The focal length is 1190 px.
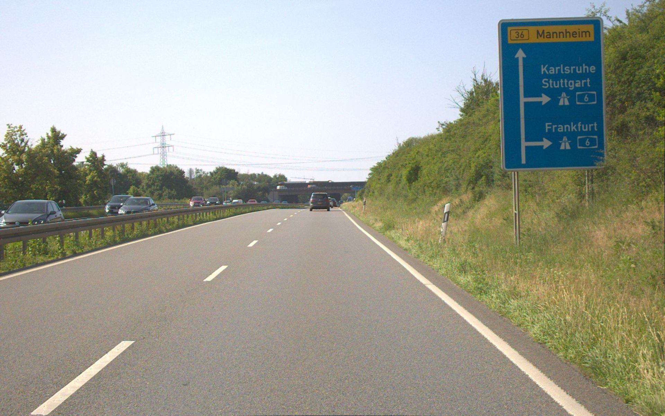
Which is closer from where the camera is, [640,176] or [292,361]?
[292,361]

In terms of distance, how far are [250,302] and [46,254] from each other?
12.7 meters

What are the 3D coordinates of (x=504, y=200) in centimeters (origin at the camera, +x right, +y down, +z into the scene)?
(631, -13, 4293)

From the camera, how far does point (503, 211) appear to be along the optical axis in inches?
1582

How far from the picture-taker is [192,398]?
866 centimetres

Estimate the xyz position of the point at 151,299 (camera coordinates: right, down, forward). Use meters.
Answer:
(-2.48, 1.31, 16.43)

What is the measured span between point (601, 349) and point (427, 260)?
48.3ft

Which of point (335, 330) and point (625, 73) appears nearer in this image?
point (335, 330)

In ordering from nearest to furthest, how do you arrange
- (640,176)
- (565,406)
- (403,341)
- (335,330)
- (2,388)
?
(565,406)
(2,388)
(403,341)
(335,330)
(640,176)

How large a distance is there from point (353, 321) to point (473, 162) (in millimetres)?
36619

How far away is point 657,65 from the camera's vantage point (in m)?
28.0

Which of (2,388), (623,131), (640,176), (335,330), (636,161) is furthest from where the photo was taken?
(623,131)

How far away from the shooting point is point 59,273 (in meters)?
21.5

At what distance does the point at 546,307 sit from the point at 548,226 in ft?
58.7

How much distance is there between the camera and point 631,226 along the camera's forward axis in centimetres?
2382

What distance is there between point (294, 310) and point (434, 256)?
9.88 meters

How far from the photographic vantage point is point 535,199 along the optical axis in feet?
121

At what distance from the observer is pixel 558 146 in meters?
28.4

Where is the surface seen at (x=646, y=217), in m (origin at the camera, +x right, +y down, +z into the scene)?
(6.24, 0.28, 23.42)

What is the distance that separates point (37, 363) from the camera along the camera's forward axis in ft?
34.1

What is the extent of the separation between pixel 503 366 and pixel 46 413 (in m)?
4.10

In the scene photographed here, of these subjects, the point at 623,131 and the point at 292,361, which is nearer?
the point at 292,361

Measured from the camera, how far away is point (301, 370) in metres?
9.90
